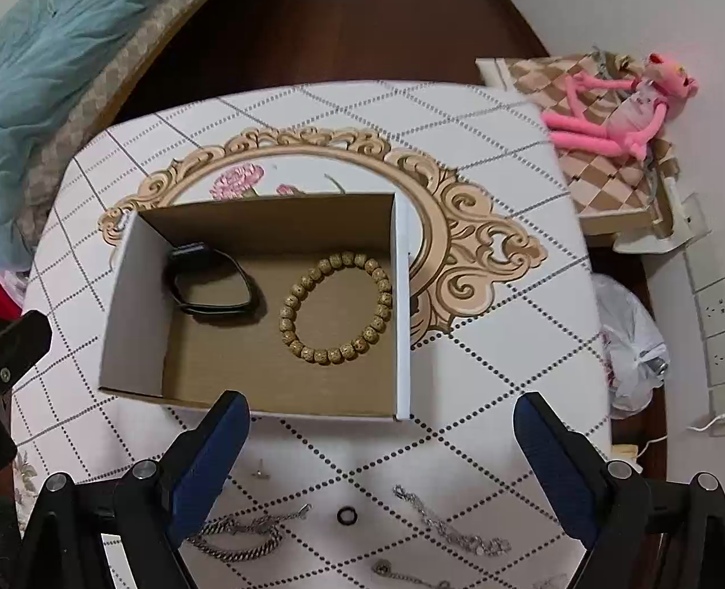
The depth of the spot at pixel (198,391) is 23 cm.
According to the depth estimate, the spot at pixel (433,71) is 98 cm from the camera.
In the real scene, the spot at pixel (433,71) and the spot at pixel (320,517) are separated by 120 cm, point to point.
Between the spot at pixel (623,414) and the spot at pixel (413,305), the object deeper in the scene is the spot at pixel (623,414).
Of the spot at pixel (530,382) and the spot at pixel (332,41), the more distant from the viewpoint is the spot at pixel (332,41).
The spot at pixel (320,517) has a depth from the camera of 20 cm.
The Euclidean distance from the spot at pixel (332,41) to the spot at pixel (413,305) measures 127 cm.
